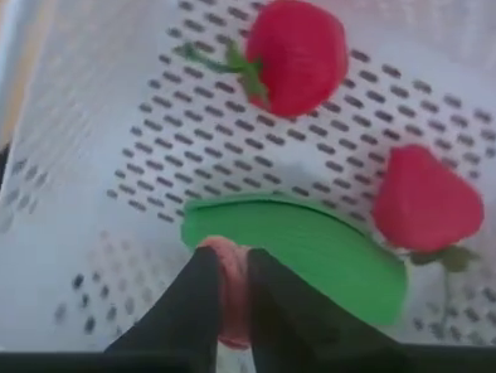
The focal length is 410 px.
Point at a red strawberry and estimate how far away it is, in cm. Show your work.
Pixel: (428, 206)
Endpoints: (386, 177), (460, 239)
Span in pixels = sqrt((460 - 386)^2 + (239 - 177)^2) = 97 px
Actual span: about 3.8 cm
Depth = focal length * actual span / span in pixels = 410 * 3.8 / 97 = 16.1 cm
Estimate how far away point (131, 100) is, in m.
0.174
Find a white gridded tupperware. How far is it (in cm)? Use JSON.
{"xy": [142, 136], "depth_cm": 17.9}
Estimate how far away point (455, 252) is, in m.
0.181
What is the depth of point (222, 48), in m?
0.164
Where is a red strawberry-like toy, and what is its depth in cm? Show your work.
Pixel: (291, 67)
Endpoints: (244, 88), (304, 2)
Span in pixels = sqrt((304 - 244)^2 + (88 - 2)^2) = 105 px
Actual span: about 3.5 cm
Depth = focal length * actual span / span in pixels = 410 * 3.5 / 105 = 13.7 cm
